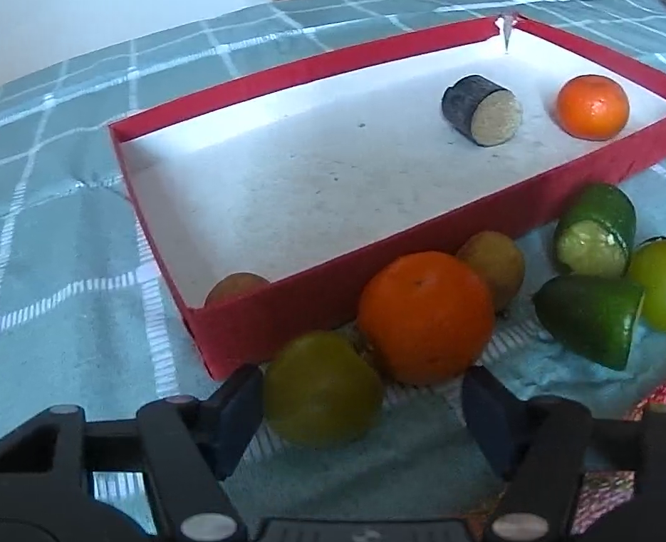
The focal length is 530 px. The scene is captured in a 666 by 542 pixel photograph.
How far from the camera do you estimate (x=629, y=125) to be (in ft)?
0.95

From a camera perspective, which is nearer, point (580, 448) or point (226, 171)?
point (580, 448)

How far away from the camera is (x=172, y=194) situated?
0.28m

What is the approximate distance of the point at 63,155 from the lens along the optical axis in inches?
13.57

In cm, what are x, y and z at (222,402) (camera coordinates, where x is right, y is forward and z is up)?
(-2.4, 11.0, -2.8)

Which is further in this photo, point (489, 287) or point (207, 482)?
point (489, 287)

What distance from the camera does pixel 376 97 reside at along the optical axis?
1.109ft

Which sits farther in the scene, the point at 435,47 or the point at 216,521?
the point at 435,47

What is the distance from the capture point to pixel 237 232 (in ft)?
0.80

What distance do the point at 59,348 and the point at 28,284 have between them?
0.188ft

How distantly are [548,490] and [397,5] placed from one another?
0.60 m

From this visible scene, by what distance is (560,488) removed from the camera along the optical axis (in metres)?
0.07

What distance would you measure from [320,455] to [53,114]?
1.349ft

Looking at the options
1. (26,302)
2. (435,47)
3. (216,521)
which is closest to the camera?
(216,521)

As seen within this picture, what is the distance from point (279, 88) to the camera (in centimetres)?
32.5

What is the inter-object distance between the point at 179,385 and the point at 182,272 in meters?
0.06

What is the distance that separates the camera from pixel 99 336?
203 mm

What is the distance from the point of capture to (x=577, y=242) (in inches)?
7.37

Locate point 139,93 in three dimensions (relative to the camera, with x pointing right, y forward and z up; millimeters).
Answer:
(-169, 420, 150)

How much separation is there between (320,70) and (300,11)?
0.30 metres

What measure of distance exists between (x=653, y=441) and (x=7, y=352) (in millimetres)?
234

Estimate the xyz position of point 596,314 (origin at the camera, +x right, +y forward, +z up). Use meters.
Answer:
(0.082, 0.152, -0.014)

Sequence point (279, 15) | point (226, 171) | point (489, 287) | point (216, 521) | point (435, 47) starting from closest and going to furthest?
point (216, 521), point (489, 287), point (226, 171), point (435, 47), point (279, 15)
